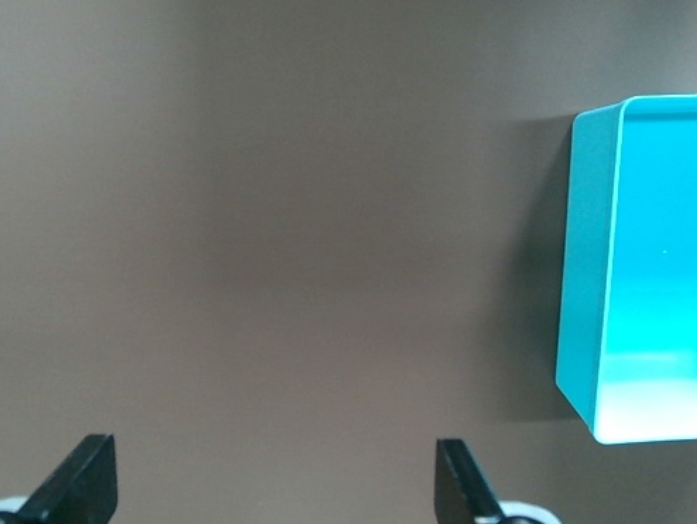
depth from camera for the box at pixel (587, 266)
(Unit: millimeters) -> Looks like 543 mm.
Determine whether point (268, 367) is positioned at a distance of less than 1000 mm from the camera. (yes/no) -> Yes
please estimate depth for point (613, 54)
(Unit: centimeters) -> Around 55.9 cm.
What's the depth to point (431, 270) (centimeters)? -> 59.1 cm from the camera.
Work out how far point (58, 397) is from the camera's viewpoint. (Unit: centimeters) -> The depth is 58.2 cm.
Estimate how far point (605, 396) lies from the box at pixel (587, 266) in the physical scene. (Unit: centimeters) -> My estimate is 16.6 cm.
